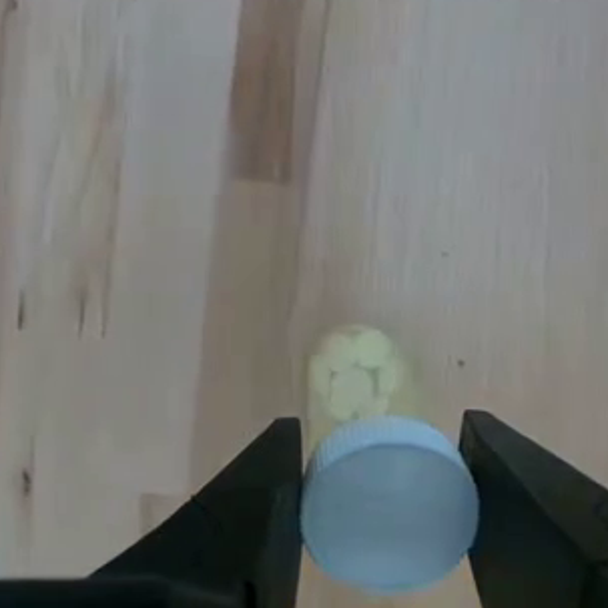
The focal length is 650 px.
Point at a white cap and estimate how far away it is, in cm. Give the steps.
Pixel: (390, 492)
Edges: (389, 418), (389, 592)
Apparent span = 592 - 418 = 174 px
Actual span ~ 2.6 cm
Distance from the camera = focal length * actual span / apparent span = 650 * 2.6 / 174 = 9.7 cm
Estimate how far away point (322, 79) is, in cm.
14.8
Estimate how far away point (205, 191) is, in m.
0.291
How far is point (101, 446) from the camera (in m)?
0.299
